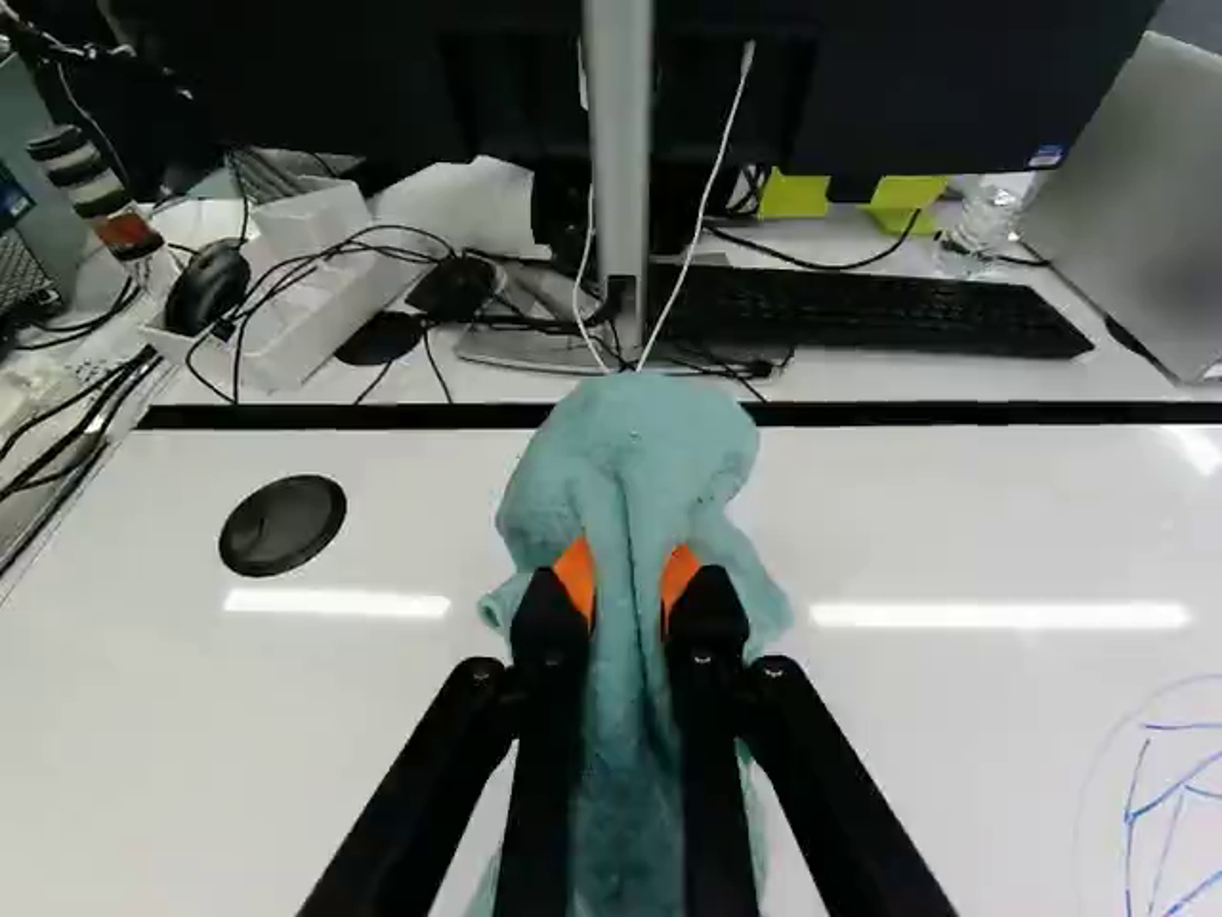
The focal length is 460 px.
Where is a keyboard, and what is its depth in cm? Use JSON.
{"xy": [869, 310], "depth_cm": 45.8}
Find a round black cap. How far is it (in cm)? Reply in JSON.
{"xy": [281, 528], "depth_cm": 34.4}
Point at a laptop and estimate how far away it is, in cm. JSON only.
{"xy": [1142, 211], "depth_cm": 44.1}
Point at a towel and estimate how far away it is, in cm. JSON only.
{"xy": [638, 467], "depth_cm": 14.4}
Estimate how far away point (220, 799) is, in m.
0.245
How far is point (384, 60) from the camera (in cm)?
34.2
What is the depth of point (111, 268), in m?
0.615
